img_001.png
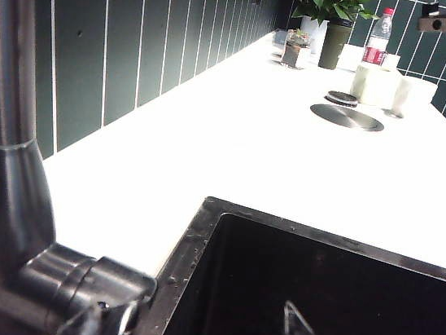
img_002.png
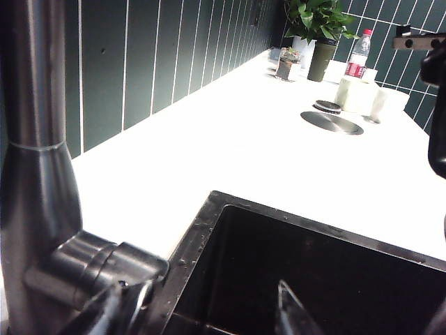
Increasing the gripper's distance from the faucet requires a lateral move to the right.
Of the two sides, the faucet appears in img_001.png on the left.
